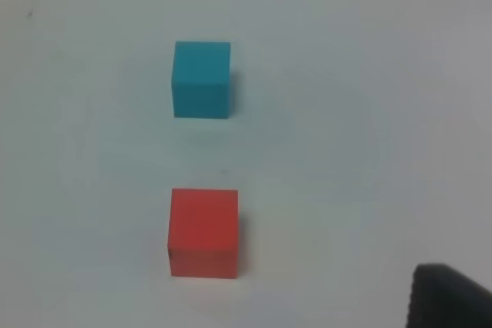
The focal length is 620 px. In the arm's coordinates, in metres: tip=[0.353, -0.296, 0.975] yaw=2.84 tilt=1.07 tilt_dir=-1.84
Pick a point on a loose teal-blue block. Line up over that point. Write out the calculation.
Loose teal-blue block: at (202, 80)
Going straight down, the gripper lands: below the image
Offset right in the image ≈ 0.014 m
Offset up in the image ≈ 0.254 m
Image right, in the arm's axes = (cos(yaw), sin(yaw)) = (cos(2.84), sin(2.84)) = (-0.955, 0.297)
Image up, in the arm's axes = (-sin(yaw), cos(yaw)) = (-0.297, -0.955)
Move = offset right · image right + offset up · image up = 0.014 · (-0.955, 0.297) + 0.254 · (-0.297, -0.955) = (-0.089, -0.238) m
New position = tip + move = (0.353, -0.296) + (-0.089, -0.238) = (0.264, -0.534) m
Distance to move = √((-0.089)² + (-0.238)²) = 0.254 m
Already lined up (within 0.02 m)? 0.254 ≥ 0.02, so no
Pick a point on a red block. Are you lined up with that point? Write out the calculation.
Red block: at (204, 231)
Going straight down, the gripper lands: below the image
Offset right in the image ≈ 0.010 m
Offset up in the image ≈ 0.135 m
Image right, in the arm's axes = (cos(yaw), sin(yaw)) = (cos(2.84), sin(2.84)) = (-0.955, 0.297)
Image up, in the arm's axes = (-sin(yaw), cos(yaw)) = (-0.297, -0.955)
Move = offset right · image right + offset up · image up = 0.010 · (-0.955, 0.297) + 0.135 · (-0.297, -0.955) = (-0.050, -0.126) m
New position = tip + move = (0.353, -0.296) + (-0.050, -0.126) = (0.303, -0.422) m
Distance to move = √((-0.050)² + (-0.126)²) = 0.136 m
Lined up (within 0.02 m)? 0.136 ≥ 0.02, so no
